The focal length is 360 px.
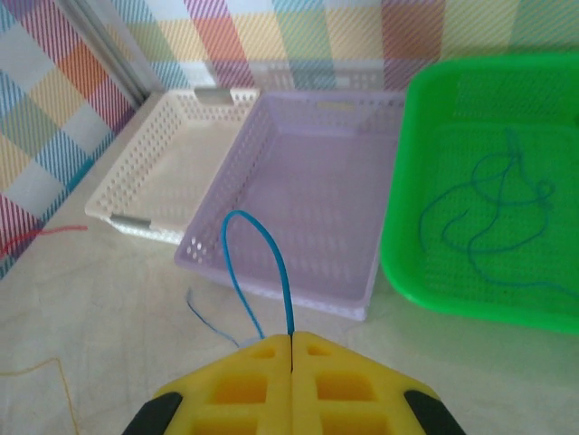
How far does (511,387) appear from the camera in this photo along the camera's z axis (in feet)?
1.181

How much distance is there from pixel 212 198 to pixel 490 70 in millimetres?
427

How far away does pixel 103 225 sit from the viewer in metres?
0.649

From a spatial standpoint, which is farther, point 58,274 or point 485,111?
point 58,274

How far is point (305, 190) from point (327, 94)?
6.16 inches

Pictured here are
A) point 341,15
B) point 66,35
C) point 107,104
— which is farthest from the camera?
point 107,104

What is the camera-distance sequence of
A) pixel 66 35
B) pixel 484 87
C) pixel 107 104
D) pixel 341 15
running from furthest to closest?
pixel 107 104 > pixel 66 35 > pixel 341 15 > pixel 484 87

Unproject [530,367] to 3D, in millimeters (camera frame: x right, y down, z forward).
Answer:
(254, 154, 365)

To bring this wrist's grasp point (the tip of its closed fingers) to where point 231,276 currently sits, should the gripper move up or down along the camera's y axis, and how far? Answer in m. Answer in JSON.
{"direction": "down", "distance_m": 0.035}

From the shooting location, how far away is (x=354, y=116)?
57.8cm

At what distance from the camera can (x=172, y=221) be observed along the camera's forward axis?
0.606 meters

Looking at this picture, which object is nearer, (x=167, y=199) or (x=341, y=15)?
(x=341, y=15)

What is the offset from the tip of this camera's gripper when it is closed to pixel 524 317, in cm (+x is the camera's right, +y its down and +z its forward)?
(20.8, 5.1, 21.5)

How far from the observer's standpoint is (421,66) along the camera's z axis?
569 millimetres

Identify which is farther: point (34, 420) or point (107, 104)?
point (107, 104)

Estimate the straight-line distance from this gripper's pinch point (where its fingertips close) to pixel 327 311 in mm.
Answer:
366

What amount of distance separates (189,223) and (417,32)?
0.436 metres

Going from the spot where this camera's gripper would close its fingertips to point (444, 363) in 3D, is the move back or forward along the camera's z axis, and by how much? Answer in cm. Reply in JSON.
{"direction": "forward", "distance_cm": 29.5}

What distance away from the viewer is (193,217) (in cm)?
48.8

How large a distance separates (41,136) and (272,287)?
61.4 cm

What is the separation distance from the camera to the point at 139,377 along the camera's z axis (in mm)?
470

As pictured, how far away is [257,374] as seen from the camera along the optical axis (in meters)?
0.071

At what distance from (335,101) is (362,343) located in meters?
0.366

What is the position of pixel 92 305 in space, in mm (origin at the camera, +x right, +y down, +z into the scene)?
(-303, 137, 555)

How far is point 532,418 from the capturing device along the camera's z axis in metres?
0.343

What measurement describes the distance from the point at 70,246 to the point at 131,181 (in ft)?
0.541

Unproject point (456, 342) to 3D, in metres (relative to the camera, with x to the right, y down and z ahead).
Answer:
(0.192, 0.138, 0.396)
